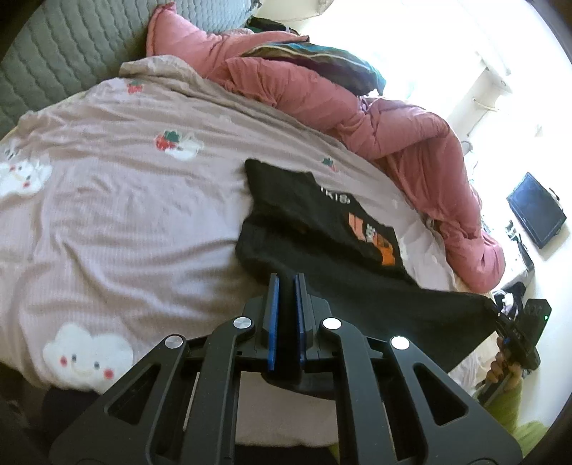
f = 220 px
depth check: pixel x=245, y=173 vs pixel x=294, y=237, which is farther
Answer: Pixel x=245, y=173.
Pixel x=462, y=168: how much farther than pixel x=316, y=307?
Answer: 47.5 centimeters.
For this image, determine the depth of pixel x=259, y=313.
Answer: 8.6 centimeters.
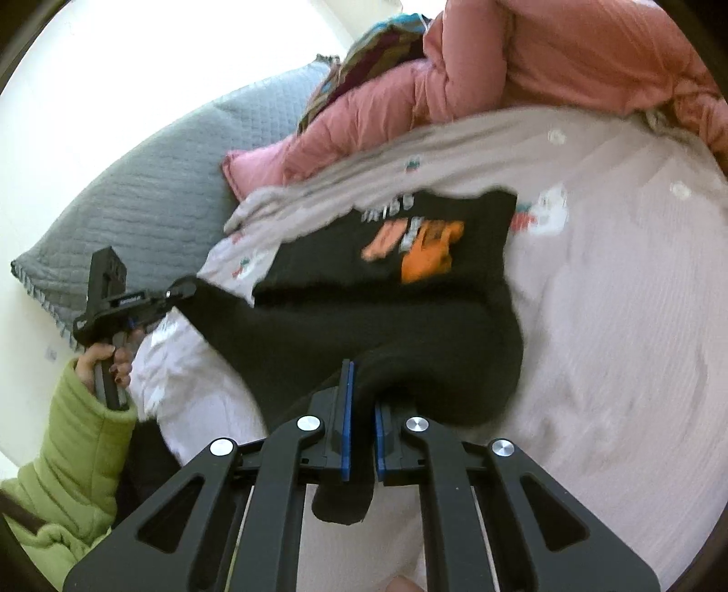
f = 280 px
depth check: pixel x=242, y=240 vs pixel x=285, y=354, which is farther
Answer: Pixel x=242, y=240.
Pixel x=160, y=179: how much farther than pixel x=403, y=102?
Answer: 24.0 centimeters.
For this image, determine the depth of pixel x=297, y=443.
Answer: 6.9 centimeters.
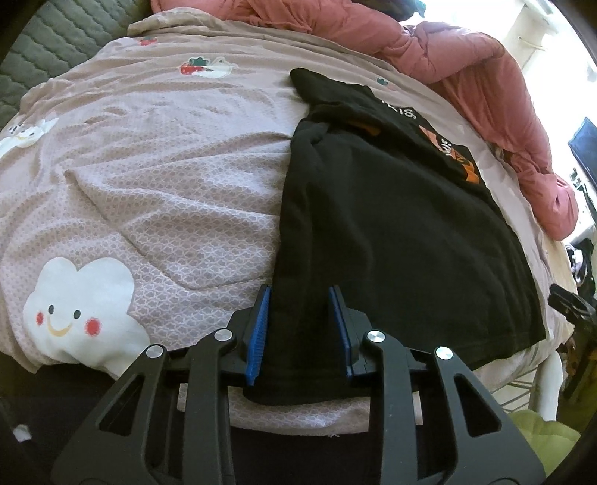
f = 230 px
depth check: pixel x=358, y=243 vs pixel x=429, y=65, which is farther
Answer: Pixel x=429, y=65.
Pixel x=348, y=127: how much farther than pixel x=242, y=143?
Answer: 6.4 centimeters.
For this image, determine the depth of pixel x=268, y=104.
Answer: 24.0 centimeters.
